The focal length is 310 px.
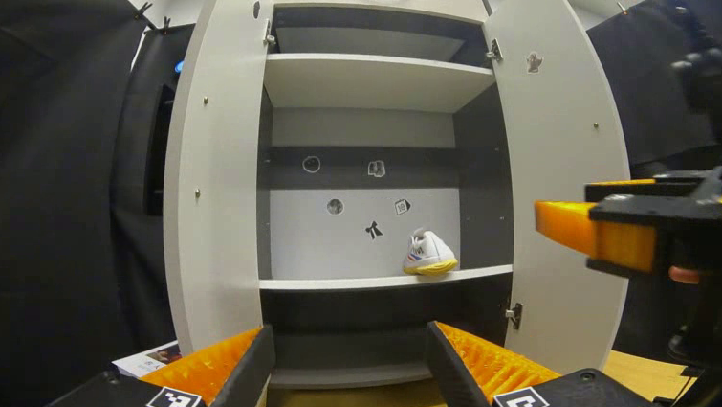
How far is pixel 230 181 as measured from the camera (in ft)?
1.11

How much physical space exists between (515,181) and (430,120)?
328 mm

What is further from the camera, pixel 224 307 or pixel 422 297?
pixel 422 297

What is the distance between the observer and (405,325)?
0.68 m

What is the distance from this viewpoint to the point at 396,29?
1.920 feet

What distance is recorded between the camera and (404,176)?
724 millimetres

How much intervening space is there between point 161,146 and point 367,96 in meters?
0.51

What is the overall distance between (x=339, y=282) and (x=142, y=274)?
2.304ft

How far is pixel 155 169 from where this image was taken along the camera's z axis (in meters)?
0.22

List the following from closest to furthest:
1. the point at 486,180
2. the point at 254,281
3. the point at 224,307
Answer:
the point at 224,307 → the point at 254,281 → the point at 486,180

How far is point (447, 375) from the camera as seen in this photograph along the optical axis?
0.11m

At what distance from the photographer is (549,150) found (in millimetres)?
395

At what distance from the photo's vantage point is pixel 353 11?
519 millimetres

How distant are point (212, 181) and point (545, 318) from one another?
50.9cm

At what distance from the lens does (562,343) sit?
33.7 cm

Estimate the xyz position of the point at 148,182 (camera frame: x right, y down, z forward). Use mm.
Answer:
(-183, -19, 217)

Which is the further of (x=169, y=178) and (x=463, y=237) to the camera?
(x=463, y=237)

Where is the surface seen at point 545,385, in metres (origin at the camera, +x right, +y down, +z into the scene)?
(0.061, 0.069, 0.070)

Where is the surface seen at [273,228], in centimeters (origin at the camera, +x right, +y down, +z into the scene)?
(-20.3, 6.6, 68.4)

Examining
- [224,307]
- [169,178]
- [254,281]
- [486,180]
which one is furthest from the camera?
[486,180]

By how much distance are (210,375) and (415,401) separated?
0.57m

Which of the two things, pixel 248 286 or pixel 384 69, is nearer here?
pixel 248 286

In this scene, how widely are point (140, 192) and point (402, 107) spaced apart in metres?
0.82
